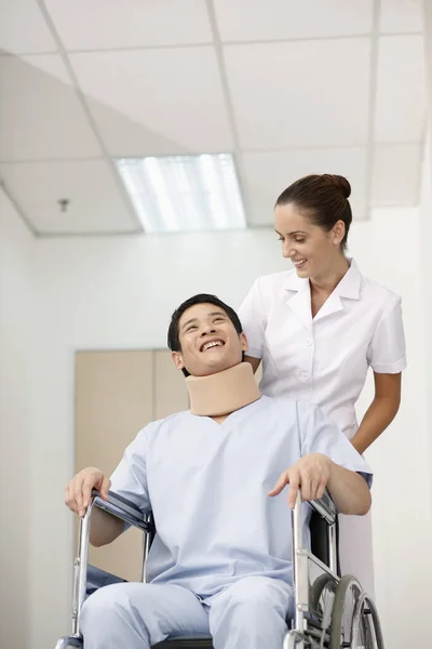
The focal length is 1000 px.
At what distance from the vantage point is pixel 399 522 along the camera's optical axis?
196 inches

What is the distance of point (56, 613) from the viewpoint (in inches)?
208

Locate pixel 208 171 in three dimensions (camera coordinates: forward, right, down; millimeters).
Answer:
(5098, -36, -778)

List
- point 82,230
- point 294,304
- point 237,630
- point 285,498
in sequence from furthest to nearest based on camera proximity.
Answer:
1. point 82,230
2. point 294,304
3. point 285,498
4. point 237,630

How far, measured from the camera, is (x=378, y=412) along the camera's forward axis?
2.28 m

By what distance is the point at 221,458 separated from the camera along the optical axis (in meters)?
2.02

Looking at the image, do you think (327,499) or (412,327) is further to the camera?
(412,327)

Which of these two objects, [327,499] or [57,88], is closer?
[327,499]

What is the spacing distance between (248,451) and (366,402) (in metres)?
3.14

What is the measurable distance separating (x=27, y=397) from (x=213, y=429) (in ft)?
11.7

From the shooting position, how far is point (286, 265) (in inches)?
225

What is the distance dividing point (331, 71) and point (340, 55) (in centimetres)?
12

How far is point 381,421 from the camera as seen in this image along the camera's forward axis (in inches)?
89.6

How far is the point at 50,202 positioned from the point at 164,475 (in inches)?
137

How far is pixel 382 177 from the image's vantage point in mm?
5082

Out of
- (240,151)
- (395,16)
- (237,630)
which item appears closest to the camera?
(237,630)

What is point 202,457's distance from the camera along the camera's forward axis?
203cm

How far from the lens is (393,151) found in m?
4.78

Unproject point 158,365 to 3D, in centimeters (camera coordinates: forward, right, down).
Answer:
(555, -32, 22)

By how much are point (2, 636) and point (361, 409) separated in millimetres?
2102

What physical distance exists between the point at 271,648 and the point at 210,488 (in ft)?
1.37

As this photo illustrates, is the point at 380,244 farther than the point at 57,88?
Yes

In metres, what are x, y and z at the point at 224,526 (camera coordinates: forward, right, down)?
(1.94, 0.02, 0.39)
